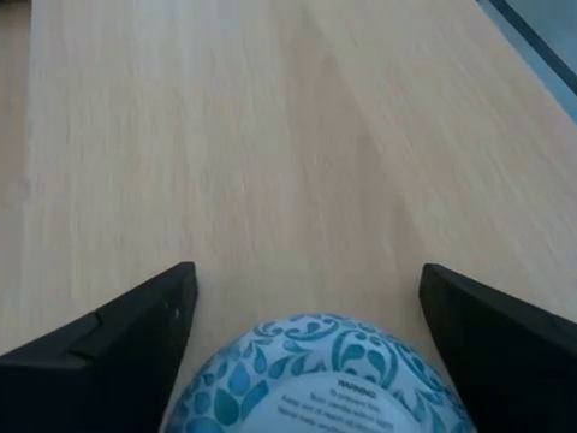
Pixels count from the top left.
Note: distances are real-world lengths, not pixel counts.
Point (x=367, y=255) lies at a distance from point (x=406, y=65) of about 87 mm.
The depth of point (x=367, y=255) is 119 mm.
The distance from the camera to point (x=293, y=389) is 67 mm.
